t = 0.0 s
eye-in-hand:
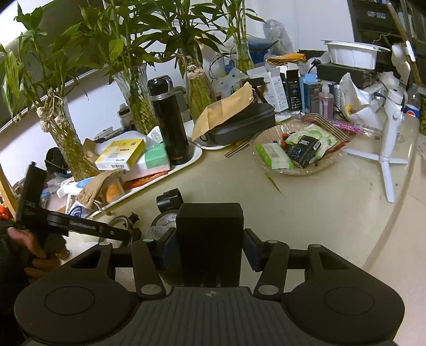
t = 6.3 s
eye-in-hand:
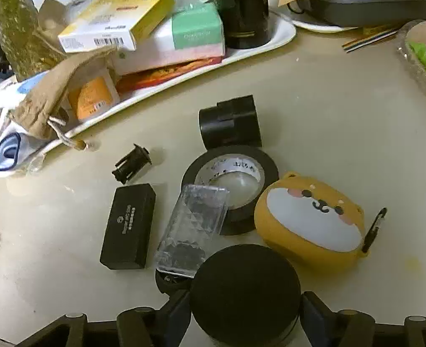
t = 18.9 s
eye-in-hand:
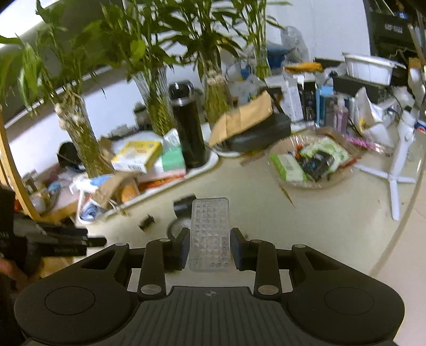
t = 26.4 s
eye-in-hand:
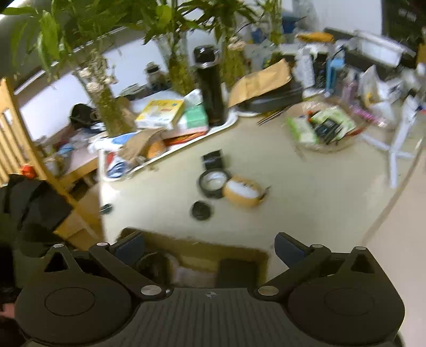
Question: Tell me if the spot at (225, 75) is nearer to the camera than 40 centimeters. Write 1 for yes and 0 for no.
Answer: 0

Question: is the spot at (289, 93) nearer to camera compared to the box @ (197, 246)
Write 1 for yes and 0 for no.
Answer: 0

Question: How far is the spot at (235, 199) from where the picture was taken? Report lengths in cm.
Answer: The distance from the camera to the spot at (235, 199) comes out to 36.9 centimeters.

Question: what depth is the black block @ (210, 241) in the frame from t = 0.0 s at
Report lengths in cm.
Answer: The depth of the black block @ (210, 241) in the frame from t = 0.0 s is 11.7 centimeters.

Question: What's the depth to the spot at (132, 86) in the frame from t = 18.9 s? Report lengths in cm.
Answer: The depth of the spot at (132, 86) in the frame from t = 18.9 s is 94.8 centimeters.

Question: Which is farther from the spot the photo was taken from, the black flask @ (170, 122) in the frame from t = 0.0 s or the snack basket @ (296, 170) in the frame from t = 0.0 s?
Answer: Between the snack basket @ (296, 170) in the frame from t = 0.0 s and the black flask @ (170, 122) in the frame from t = 0.0 s, the one that lies farther from the camera is the black flask.

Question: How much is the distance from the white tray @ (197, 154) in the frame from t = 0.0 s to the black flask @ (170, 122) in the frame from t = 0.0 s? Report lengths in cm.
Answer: The 3D distance between the white tray @ (197, 154) in the frame from t = 0.0 s and the black flask @ (170, 122) in the frame from t = 0.0 s comes to 11.9 centimeters.

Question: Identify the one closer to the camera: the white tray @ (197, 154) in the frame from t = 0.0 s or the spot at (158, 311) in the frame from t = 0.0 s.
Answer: When the white tray @ (197, 154) in the frame from t = 0.0 s and the spot at (158, 311) in the frame from t = 0.0 s are compared by distance to the camera, the closer is the spot at (158, 311) in the frame from t = 0.0 s.

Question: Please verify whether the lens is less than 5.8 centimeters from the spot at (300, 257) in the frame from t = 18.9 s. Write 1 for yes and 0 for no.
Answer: 0

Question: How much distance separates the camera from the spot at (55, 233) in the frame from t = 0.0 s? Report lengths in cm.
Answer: The spot at (55, 233) in the frame from t = 0.0 s appears at a camera distance of 19.7 centimeters.

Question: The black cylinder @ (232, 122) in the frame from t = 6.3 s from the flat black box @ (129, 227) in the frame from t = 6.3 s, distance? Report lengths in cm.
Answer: The straight-line distance between the black cylinder @ (232, 122) in the frame from t = 6.3 s and the flat black box @ (129, 227) in the frame from t = 6.3 s is 11.2 centimeters.

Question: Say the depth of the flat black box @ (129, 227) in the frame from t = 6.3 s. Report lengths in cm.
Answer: The flat black box @ (129, 227) in the frame from t = 6.3 s sits 22.6 centimeters from the camera.

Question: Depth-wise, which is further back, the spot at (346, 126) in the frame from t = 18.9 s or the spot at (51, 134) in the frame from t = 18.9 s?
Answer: Given the spot at (346, 126) in the frame from t = 18.9 s and the spot at (51, 134) in the frame from t = 18.9 s, the farther one from the lens is the spot at (51, 134) in the frame from t = 18.9 s.

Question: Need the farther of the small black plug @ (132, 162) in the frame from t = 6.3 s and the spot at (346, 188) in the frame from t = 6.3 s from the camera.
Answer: Comparing how far the small black plug @ (132, 162) in the frame from t = 6.3 s and the spot at (346, 188) in the frame from t = 6.3 s are from the camera, the farther is the small black plug @ (132, 162) in the frame from t = 6.3 s.

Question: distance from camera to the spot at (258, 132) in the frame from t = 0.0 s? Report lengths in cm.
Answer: The distance from the camera to the spot at (258, 132) in the frame from t = 0.0 s comes out to 53.6 centimeters.

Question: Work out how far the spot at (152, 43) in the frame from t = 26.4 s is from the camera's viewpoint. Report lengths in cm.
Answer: The spot at (152, 43) in the frame from t = 26.4 s sits 85.5 centimeters from the camera.

